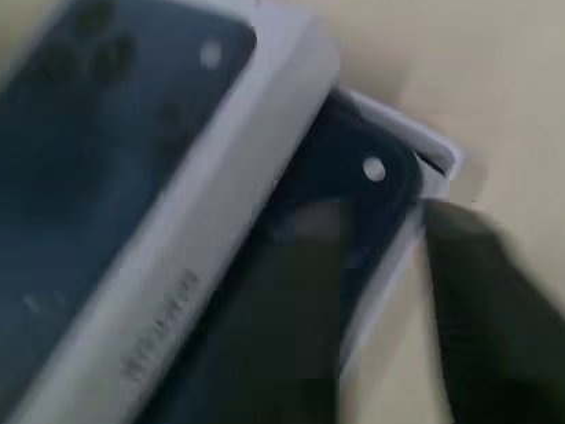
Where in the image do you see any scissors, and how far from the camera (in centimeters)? I can't find the scissors in this picture.
